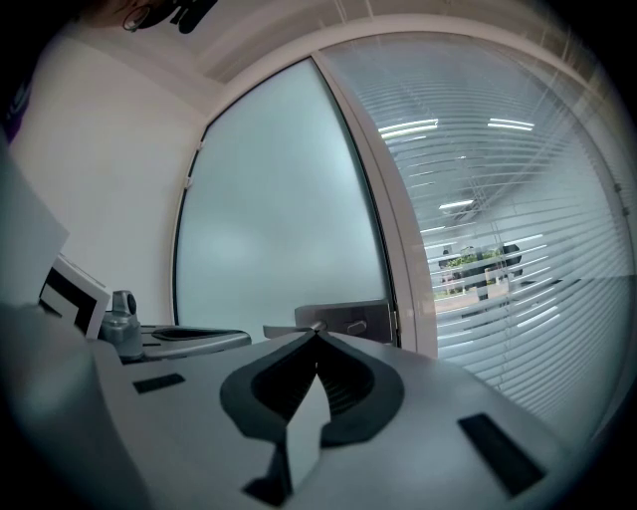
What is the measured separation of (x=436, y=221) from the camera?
209mm

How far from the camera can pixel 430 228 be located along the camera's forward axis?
0.211 meters

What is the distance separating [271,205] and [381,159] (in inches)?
11.03

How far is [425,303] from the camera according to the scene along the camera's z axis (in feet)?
0.609

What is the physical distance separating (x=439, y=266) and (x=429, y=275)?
34mm

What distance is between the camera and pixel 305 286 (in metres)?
0.304

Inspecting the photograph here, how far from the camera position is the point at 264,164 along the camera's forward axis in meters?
0.419

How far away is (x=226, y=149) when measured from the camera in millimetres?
575

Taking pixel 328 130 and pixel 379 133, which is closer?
pixel 379 133

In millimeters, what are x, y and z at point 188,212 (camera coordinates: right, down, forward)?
(-685, -242, 636)

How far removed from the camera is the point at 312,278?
300 mm

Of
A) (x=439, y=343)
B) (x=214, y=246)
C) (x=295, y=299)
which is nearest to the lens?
(x=439, y=343)

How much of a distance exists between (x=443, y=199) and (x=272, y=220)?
368 mm

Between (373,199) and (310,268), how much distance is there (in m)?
0.180

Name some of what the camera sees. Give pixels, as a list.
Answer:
- handle [343, 322]

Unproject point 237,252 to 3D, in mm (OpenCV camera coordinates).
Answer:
(-233, -16, 406)

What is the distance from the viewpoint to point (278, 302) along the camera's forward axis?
1.064ft

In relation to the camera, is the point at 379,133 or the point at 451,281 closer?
the point at 451,281
